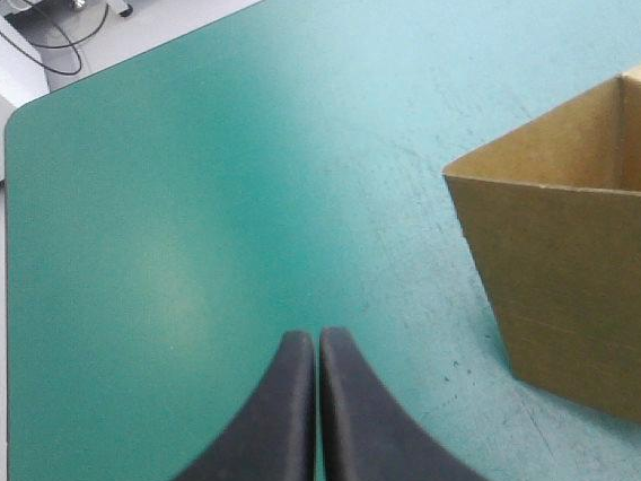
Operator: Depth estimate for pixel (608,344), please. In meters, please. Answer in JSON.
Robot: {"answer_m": 0.306}
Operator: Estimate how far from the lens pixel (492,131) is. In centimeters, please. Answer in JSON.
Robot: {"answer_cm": 46.7}
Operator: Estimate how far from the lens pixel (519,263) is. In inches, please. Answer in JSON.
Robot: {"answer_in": 11.8}
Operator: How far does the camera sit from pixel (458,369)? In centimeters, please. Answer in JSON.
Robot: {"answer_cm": 40.2}
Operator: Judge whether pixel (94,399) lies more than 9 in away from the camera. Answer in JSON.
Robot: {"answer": true}
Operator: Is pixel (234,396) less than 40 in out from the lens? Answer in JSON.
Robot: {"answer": true}
